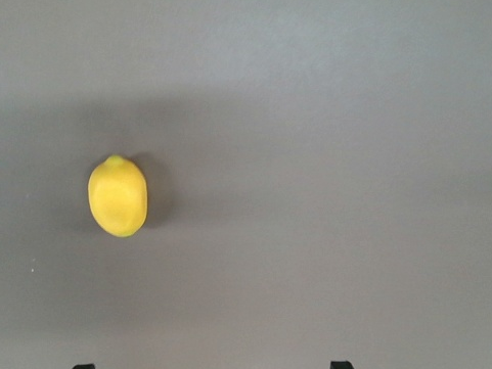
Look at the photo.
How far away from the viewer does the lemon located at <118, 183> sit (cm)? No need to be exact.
41 cm
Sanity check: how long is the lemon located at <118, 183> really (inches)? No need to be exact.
3 in
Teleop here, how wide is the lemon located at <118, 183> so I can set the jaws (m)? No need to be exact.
0.06 m
